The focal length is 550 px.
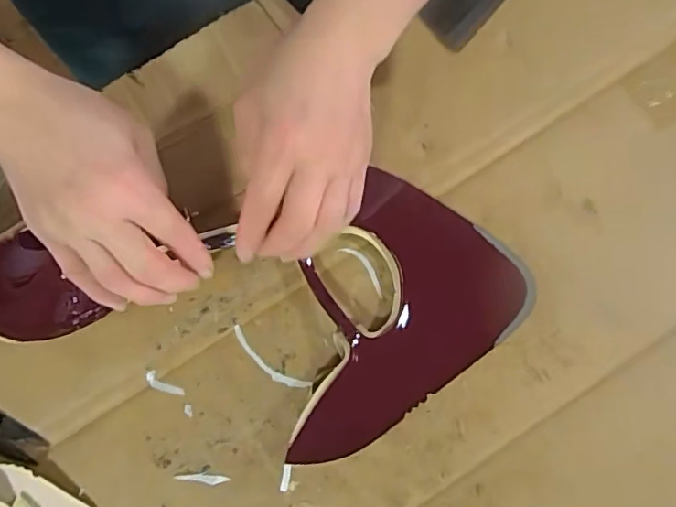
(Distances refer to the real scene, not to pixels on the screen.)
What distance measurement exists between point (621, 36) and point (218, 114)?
0.977 feet

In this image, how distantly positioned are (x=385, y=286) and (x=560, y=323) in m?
0.117

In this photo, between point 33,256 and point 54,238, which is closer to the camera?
point 54,238

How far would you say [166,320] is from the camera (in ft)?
1.197

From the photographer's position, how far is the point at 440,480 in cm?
35.4

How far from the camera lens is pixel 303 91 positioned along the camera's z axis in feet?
0.961

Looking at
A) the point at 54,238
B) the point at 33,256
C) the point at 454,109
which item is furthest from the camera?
the point at 454,109

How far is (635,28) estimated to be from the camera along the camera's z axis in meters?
0.408

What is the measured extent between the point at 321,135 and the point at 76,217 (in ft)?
0.443

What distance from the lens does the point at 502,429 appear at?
1.180 feet

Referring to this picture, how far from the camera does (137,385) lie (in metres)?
0.362

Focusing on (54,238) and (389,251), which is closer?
(54,238)

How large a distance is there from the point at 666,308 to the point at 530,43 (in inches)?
8.19

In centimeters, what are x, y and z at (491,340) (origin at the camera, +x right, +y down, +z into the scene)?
(10.0, 5.7, 36.1)

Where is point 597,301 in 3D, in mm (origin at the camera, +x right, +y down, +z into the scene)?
(173, 32, 374)

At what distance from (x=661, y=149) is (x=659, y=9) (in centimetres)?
10.8

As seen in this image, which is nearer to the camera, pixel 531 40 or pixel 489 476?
pixel 489 476

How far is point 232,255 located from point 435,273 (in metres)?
0.137

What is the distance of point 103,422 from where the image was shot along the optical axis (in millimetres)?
359

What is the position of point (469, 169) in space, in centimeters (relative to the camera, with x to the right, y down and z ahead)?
(9.2, -5.9, 38.9)

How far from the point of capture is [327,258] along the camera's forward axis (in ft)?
1.231

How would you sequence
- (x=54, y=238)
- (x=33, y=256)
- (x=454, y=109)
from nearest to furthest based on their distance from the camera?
(x=54, y=238)
(x=33, y=256)
(x=454, y=109)

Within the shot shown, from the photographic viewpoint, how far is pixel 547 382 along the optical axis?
14.32 inches
